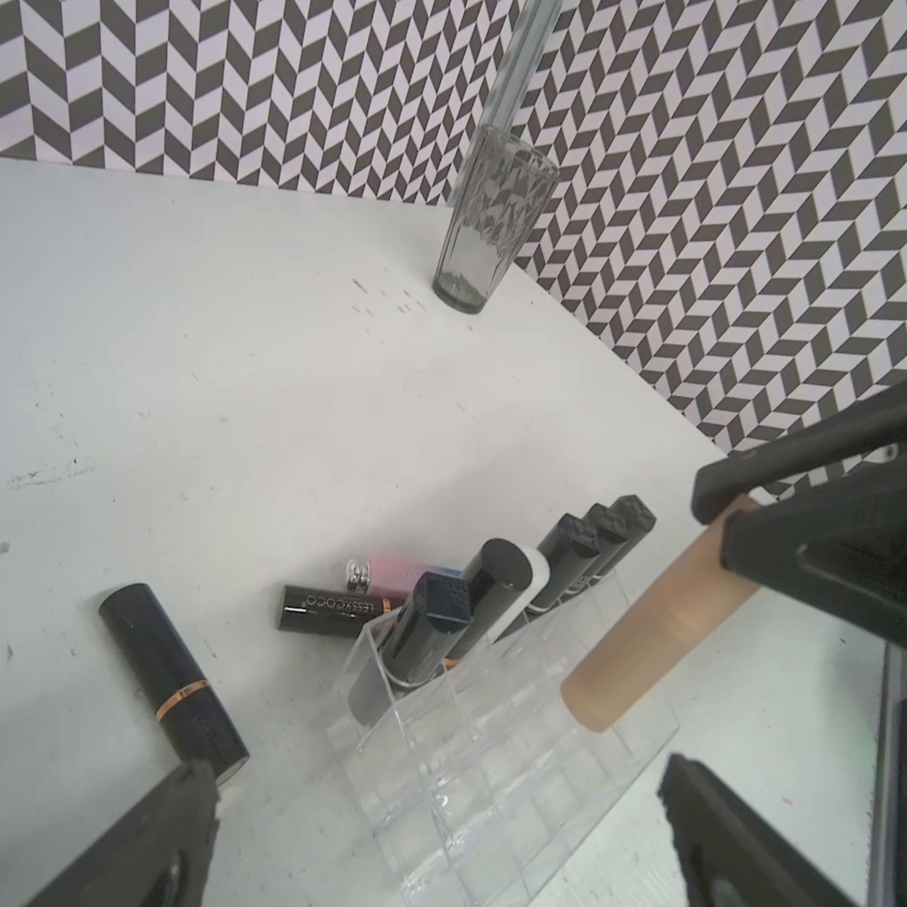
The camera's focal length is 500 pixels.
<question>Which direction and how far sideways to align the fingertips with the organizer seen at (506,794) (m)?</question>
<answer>Something like 0.040 metres to the right.</answer>
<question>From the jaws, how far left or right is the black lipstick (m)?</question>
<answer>0.096 metres to the left to line up with the black lipstick.</answer>
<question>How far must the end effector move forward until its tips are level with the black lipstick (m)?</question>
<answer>Something like 0.082 metres.</answer>
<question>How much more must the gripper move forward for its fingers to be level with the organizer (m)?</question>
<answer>Estimated 0.087 metres.</answer>
